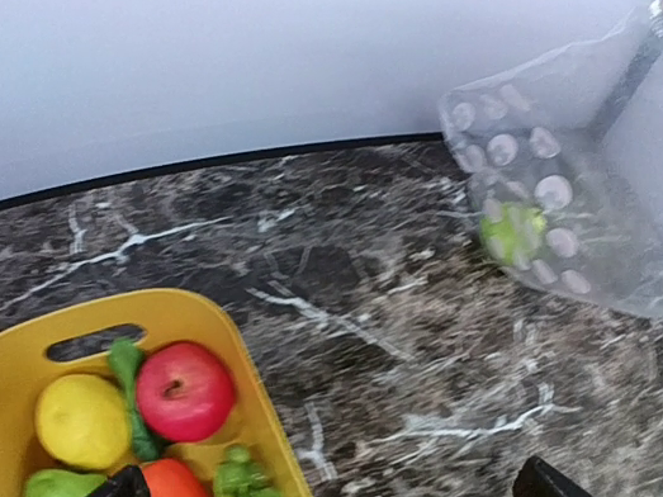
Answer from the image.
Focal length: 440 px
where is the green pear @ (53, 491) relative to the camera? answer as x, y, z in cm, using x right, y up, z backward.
(-18.0, -15.3, -22.3)

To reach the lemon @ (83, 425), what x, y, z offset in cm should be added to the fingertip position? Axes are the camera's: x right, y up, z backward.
(-16.8, -5.9, -16.2)

